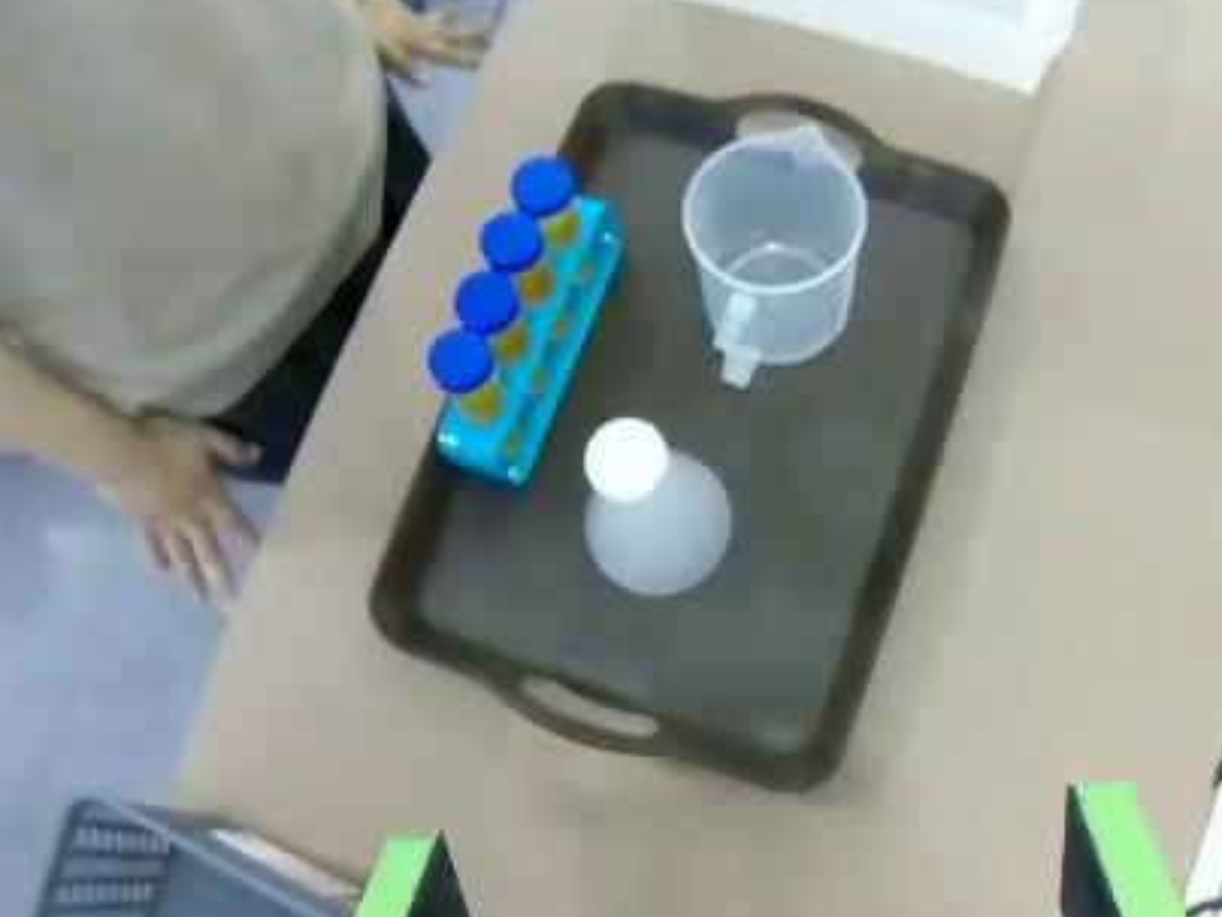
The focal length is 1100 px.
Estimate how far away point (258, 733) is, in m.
0.650
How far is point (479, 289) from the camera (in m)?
0.565
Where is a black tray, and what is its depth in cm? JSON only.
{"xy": [736, 679], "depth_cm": 61.9}
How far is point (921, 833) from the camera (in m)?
0.593
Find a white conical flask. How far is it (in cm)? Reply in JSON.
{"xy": [657, 506], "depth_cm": 54.0}
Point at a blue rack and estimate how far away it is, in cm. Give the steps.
Location: (503, 452)
Opposite edges: (474, 470), (606, 205)
Span in the image = sqrt((606 - 474)^2 + (470 - 205)^2) = 296 px
Real span ≈ 17.6 cm
Distance from the camera = focal length * real span / span in the image = 1100 * 17.6 / 296 = 65.4 cm
